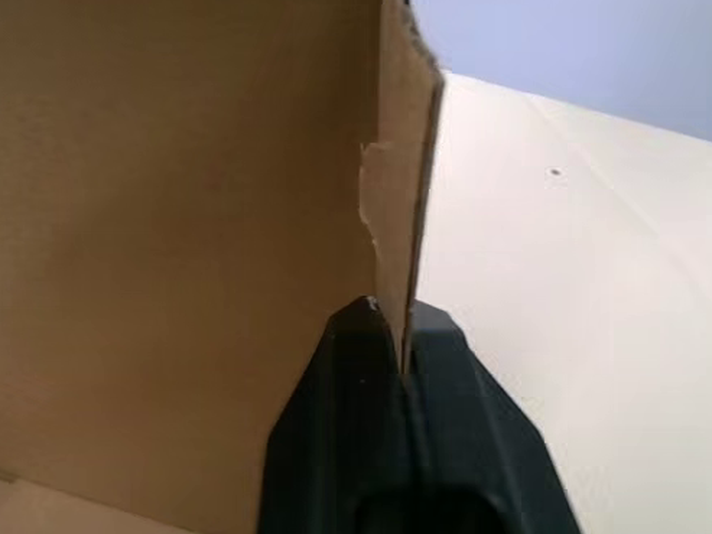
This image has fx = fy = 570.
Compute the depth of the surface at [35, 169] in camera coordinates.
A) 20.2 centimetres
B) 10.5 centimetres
B) 10.5 centimetres
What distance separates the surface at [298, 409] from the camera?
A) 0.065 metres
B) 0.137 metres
A) 0.065 metres
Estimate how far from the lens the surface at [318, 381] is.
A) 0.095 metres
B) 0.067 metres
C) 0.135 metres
B) 0.067 metres
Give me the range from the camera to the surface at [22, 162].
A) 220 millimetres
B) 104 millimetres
B) 104 millimetres
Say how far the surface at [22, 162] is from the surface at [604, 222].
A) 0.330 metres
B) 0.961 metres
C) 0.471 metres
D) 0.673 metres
A) 0.330 metres
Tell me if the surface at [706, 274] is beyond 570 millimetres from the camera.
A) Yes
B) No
B) No
